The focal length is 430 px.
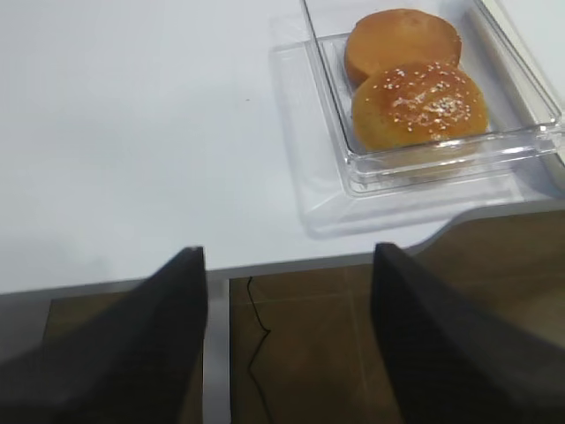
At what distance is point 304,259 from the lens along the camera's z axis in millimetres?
281

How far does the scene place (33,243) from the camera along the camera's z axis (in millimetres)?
303

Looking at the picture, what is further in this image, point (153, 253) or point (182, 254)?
point (153, 253)

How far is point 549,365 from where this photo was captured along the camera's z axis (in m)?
0.061

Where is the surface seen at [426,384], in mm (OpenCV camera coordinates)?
(26, 36, 81)

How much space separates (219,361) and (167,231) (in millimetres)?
821

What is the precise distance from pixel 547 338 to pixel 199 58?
1032 mm

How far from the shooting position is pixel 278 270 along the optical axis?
28.8 cm

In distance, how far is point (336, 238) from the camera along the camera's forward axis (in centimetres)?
28.8

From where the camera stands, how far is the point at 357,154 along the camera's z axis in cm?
26.0

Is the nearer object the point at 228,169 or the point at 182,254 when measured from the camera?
the point at 182,254

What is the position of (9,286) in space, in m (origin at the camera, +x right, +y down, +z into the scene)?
(-0.180, 0.062, 0.286)

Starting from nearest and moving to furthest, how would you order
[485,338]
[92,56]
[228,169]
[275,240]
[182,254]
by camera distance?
1. [485,338]
2. [182,254]
3. [275,240]
4. [228,169]
5. [92,56]

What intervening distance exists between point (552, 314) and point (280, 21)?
100.3 centimetres

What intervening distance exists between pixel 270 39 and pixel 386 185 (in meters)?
0.191

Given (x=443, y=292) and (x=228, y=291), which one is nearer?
(x=443, y=292)

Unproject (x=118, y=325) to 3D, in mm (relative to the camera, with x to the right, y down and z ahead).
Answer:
(-29, 24, 77)

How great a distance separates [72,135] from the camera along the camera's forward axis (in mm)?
357

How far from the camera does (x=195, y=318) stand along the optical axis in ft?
0.360

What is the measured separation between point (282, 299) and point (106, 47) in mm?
825

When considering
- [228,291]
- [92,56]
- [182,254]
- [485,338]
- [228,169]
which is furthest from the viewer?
[228,291]

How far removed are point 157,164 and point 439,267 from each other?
0.962 m

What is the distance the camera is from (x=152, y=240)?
297 mm
